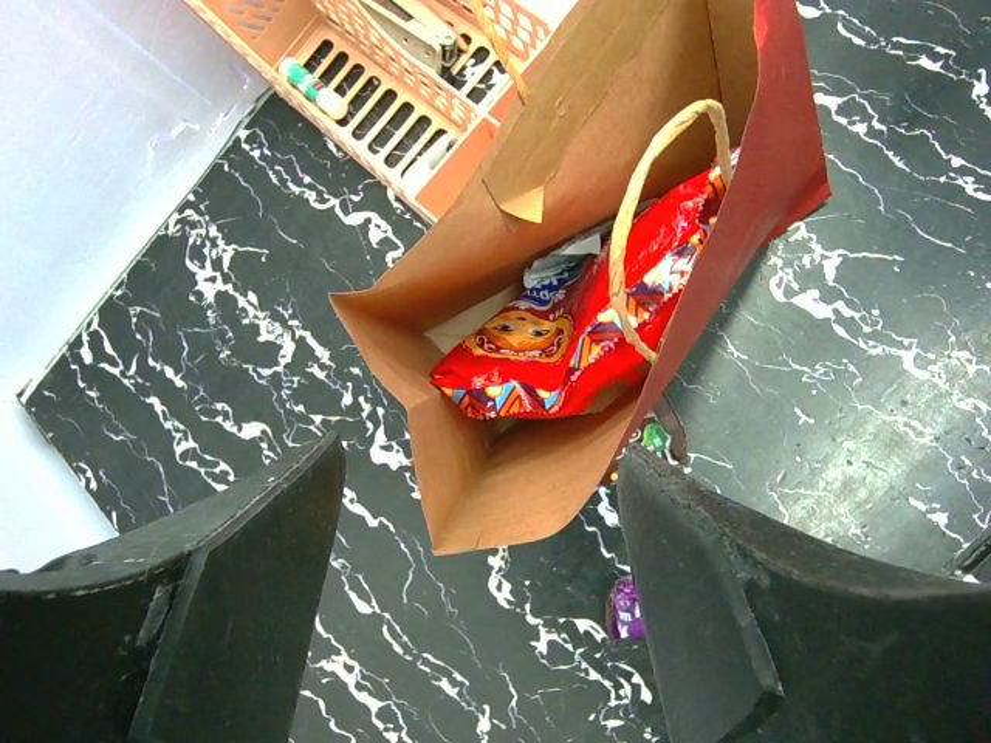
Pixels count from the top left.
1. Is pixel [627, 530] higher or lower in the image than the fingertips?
lower
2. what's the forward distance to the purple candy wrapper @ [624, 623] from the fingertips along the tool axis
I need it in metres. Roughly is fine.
0.06 metres
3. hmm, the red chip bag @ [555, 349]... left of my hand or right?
right
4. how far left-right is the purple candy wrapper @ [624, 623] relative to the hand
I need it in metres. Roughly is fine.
right 0.10 metres
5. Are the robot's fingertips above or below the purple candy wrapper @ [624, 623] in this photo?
above
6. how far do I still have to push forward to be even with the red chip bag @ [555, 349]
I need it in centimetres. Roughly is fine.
15 centimetres
